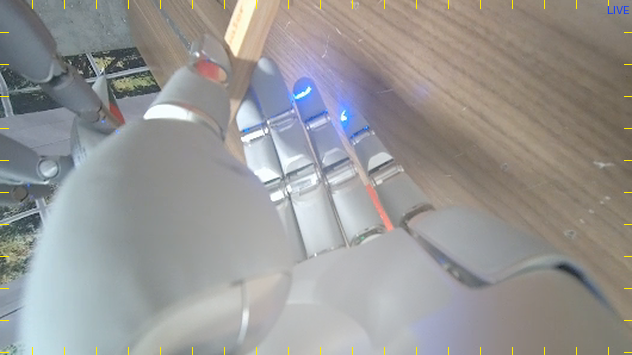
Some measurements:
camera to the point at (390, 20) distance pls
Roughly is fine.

roughly 7 inches

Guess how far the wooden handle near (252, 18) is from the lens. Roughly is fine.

roughly 5 inches

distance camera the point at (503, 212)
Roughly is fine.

roughly 6 inches

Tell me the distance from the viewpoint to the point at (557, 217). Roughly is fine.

roughly 6 inches

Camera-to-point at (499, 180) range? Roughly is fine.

roughly 6 inches

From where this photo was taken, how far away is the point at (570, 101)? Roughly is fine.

roughly 5 inches

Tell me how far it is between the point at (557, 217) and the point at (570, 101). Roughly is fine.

roughly 2 inches

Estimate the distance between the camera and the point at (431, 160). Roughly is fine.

roughly 8 inches

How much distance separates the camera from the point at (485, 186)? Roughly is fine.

roughly 7 inches

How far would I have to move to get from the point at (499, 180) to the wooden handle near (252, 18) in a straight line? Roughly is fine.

roughly 6 inches

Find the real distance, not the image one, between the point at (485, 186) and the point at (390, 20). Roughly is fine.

roughly 5 inches

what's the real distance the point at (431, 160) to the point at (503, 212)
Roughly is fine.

roughly 2 inches

